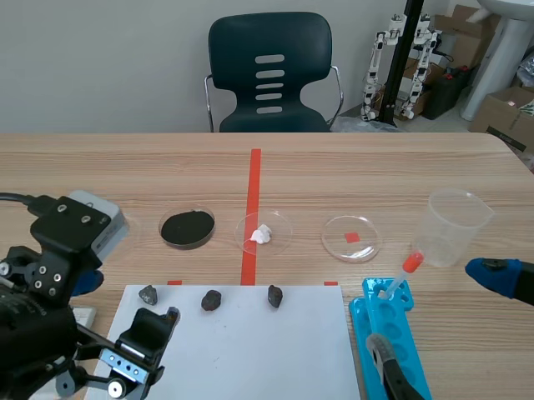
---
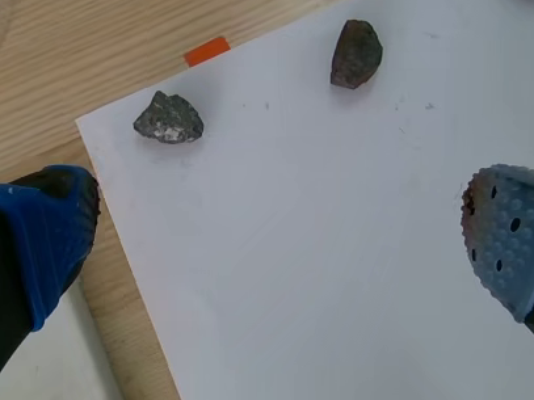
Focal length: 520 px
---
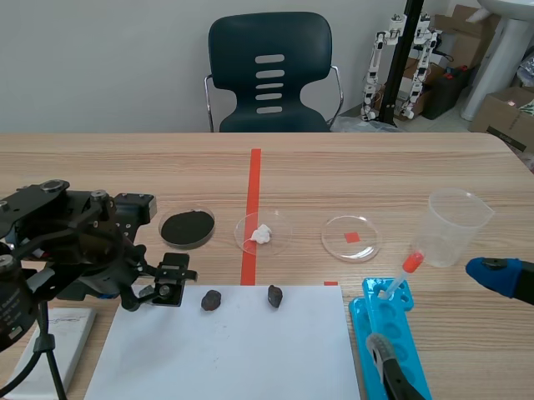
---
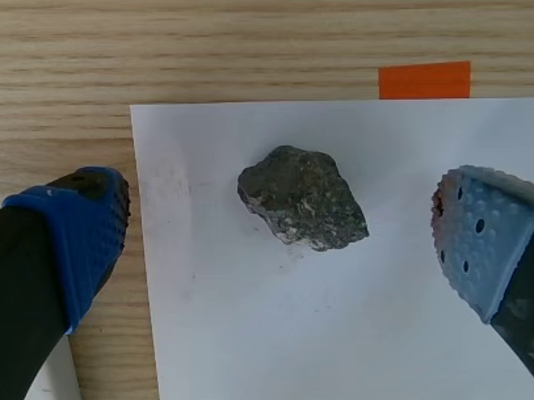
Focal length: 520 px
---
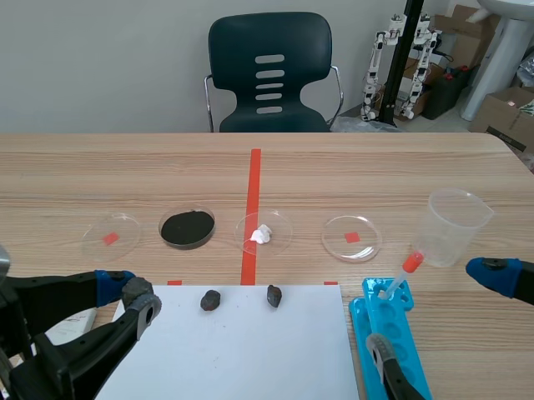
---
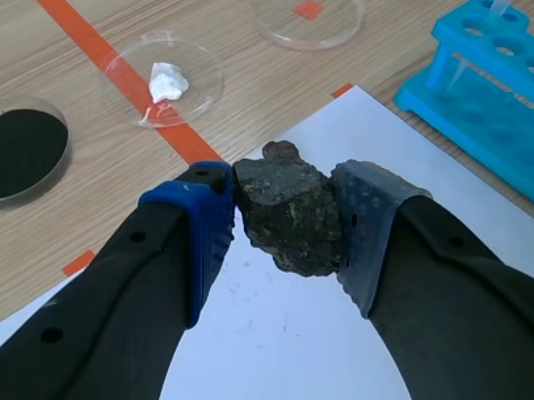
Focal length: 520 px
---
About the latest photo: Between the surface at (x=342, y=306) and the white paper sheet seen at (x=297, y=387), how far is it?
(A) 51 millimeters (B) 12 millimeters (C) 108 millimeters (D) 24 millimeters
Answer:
(A) 51 millimeters
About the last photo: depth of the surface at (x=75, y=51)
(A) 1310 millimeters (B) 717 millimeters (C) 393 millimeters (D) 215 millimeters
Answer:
(C) 393 millimeters
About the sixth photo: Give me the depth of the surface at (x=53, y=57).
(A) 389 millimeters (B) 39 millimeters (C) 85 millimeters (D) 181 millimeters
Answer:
(A) 389 millimeters
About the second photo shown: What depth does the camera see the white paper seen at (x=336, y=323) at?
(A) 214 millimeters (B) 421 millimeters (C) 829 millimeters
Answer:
(A) 214 millimeters
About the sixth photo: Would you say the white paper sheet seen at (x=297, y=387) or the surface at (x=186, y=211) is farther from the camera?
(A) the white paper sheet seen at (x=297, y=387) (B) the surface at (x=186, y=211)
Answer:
(A) the white paper sheet seen at (x=297, y=387)
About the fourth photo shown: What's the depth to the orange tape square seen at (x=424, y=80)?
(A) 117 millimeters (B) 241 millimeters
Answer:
(A) 117 millimeters
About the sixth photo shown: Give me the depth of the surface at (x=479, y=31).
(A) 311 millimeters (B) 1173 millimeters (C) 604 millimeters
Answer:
(A) 311 millimeters
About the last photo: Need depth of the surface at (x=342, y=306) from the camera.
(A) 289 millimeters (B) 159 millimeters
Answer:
(A) 289 millimeters
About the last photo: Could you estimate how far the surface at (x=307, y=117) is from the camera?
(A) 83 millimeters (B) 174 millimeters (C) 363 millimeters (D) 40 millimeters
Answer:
(C) 363 millimeters
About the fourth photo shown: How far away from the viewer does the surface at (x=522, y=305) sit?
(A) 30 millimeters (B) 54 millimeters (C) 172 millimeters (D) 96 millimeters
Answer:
(D) 96 millimeters
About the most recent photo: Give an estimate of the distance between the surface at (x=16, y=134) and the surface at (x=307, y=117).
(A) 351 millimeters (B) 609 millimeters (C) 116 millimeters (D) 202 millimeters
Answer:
(D) 202 millimeters
